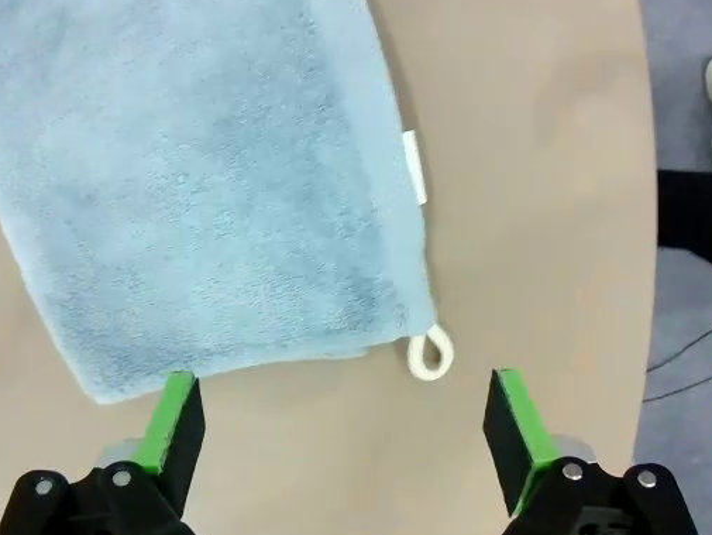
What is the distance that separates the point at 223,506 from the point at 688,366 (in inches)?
57.53

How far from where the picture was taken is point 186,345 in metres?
0.24

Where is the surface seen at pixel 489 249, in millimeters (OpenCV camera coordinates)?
(58, -8, 216)

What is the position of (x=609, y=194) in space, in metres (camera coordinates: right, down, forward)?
(0.111, -0.031, 0.203)

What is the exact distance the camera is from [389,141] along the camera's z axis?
19.7cm

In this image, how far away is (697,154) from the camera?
3.273ft

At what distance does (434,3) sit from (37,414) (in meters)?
0.32

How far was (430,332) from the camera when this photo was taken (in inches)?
9.19

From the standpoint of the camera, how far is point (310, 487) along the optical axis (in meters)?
0.28

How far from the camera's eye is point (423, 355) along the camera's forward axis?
240 mm

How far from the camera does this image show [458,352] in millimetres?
239

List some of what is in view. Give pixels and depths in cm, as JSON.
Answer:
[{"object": "white label", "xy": [416, 167], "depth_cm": 20.1}]

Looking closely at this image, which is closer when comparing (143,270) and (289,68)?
(289,68)

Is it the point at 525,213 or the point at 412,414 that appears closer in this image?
the point at 525,213

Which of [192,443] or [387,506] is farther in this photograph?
[387,506]

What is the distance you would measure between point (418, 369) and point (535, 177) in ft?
0.34

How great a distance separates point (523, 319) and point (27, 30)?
0.861 feet

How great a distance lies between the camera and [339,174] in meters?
0.20
